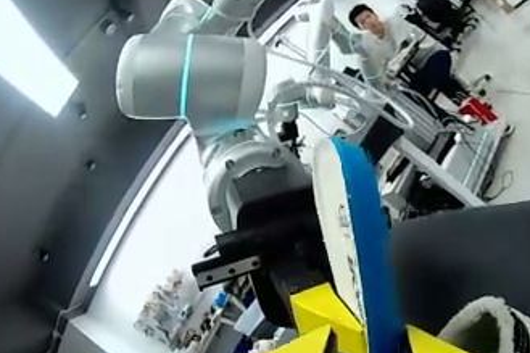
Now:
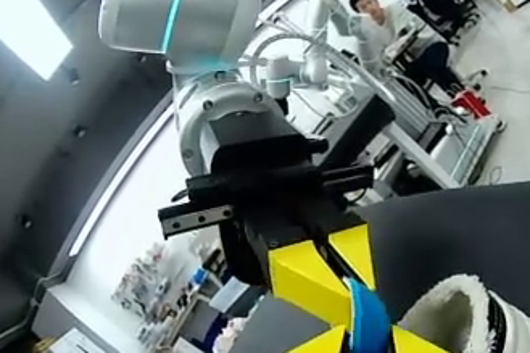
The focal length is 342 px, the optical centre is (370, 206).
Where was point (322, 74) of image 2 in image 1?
[329, 95]
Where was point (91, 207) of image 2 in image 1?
[108, 237]
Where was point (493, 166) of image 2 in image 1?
[504, 171]
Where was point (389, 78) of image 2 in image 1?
[394, 92]
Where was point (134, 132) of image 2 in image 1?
[146, 162]
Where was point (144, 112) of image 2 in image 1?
[154, 140]
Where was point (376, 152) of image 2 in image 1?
[388, 165]
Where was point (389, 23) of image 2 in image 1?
[389, 36]
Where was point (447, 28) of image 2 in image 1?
[447, 35]
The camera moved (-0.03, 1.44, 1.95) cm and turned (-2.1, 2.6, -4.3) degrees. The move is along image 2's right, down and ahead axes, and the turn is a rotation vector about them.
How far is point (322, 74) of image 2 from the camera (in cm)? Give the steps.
In image 1: (329, 95)
Lens distortion: too large to triangulate
Depth by eye ≈ 135.8 cm
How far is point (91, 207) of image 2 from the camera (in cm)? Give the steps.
In image 1: (108, 237)
Lens distortion: too large to triangulate
Depth by eye ≈ 346.1 cm
